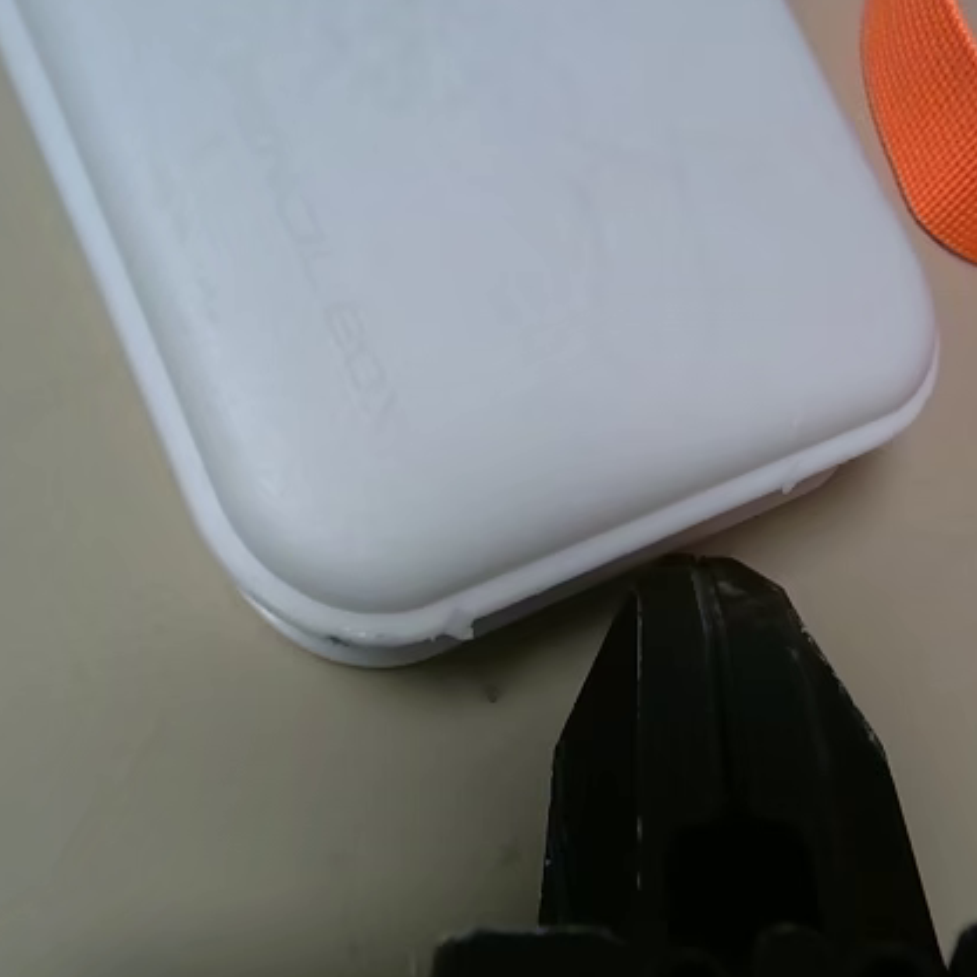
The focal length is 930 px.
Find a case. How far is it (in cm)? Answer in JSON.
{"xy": [465, 279], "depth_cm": 9.8}
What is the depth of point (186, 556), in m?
0.104
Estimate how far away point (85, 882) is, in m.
0.095
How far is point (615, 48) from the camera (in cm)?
10.9
